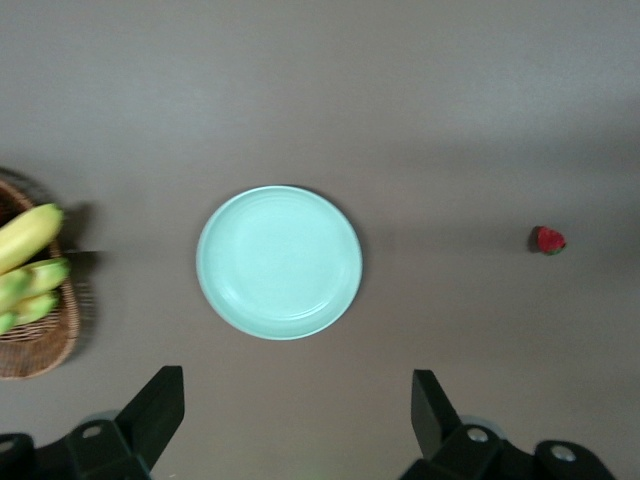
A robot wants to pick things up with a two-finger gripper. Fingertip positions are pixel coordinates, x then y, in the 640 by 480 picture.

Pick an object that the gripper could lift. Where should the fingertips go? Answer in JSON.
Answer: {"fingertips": [[535, 257], [557, 223]]}

